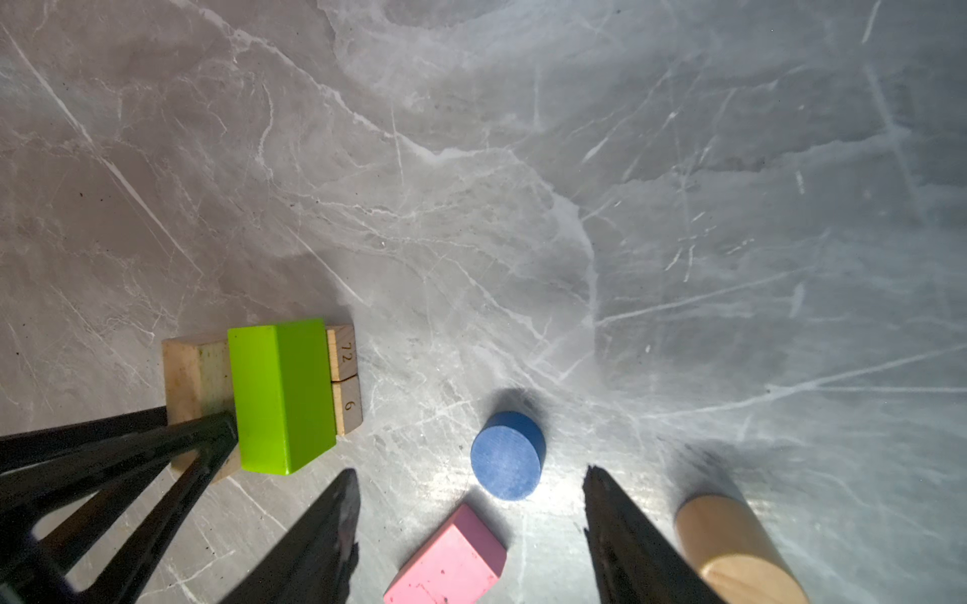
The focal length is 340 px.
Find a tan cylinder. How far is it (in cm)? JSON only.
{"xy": [733, 556], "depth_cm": 10.1}
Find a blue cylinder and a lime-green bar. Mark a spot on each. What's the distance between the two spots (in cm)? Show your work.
Blue cylinder: pixel (508, 449), depth: about 13.9 cm
Lime-green bar: pixel (280, 355), depth: about 14.3 cm
Offset in the image plane: about 10.2 cm
Depth offset = 14.3 - 13.9 = 0.4 cm
Distance = sqrt(offset in the image plane^2 + depth offset^2) = sqrt(10.2^2 + 0.4^2) = 10.2 cm
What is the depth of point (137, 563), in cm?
11.9
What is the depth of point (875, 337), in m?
0.110
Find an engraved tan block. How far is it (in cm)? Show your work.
Location: (347, 401)
Edges: (345, 380), (350, 431)
Size in pixels = sqrt((350 - 345)^2 + (431 - 380)^2) = 51 px
True size: about 2.5 cm
Distance from the camera = focal length * true size / size in pixels = 340 * 2.5 / 51 = 16.7 cm
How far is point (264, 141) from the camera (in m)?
0.196
